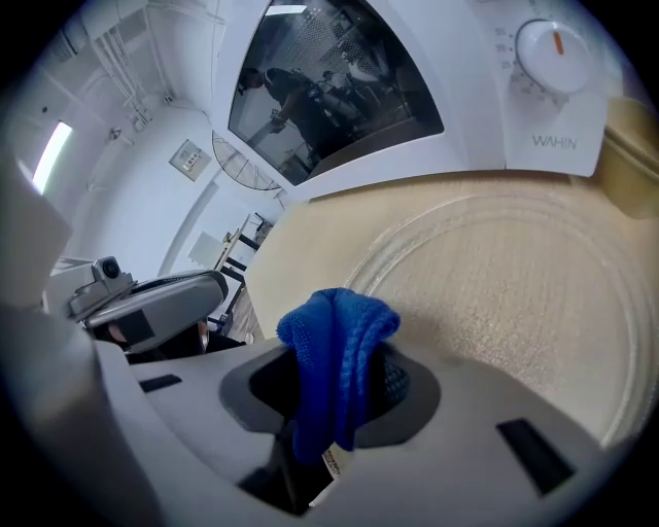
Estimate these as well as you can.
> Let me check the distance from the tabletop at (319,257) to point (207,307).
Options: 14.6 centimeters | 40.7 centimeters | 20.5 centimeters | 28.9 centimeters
14.6 centimeters
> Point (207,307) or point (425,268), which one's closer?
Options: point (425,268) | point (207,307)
point (207,307)
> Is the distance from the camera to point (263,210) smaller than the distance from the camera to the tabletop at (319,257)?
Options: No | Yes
No
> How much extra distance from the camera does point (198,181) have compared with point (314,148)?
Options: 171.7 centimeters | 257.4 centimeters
171.7 centimeters
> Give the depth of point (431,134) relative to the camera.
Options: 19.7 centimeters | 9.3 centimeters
9.3 centimeters
